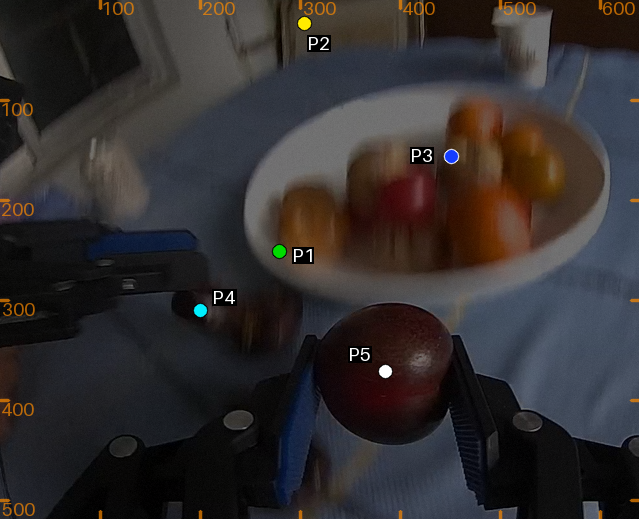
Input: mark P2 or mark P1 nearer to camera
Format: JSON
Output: {"result": "mark P1"}
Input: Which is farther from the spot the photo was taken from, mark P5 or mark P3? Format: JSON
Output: {"result": "mark P3"}
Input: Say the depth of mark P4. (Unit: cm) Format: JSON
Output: {"result_cm": 19.8}
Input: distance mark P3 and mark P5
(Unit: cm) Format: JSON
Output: {"result_cm": 18.7}
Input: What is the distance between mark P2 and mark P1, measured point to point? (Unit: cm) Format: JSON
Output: {"result_cm": 151.3}
